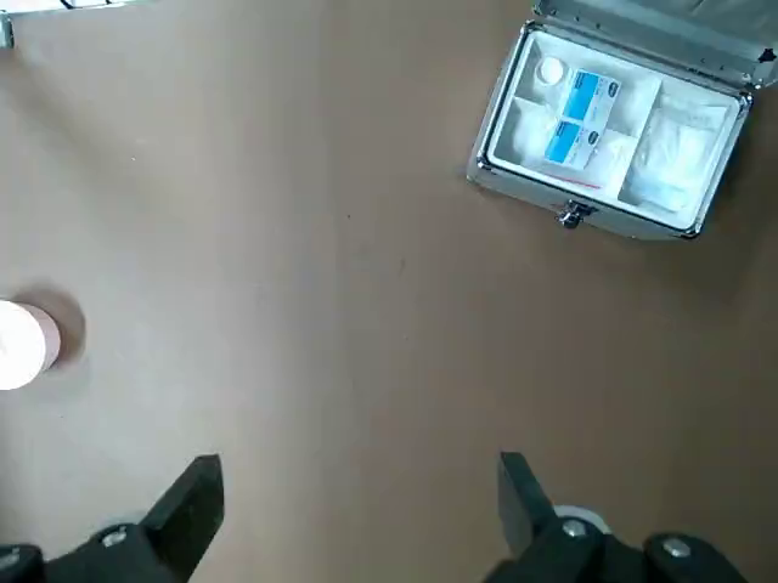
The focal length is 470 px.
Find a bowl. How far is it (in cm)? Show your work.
Position in the image: (20, 345)
Opposite edges: (30, 305), (30, 381)
Size in pixels = 381 - 305 = 76 px
True size ≈ 10.4 cm
Distance from the camera = focal length · true size / size in pixels = 470 · 10.4 / 76 = 64.3 cm
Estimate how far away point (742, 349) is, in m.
0.611
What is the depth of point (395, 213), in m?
0.616
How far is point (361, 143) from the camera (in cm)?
61.0
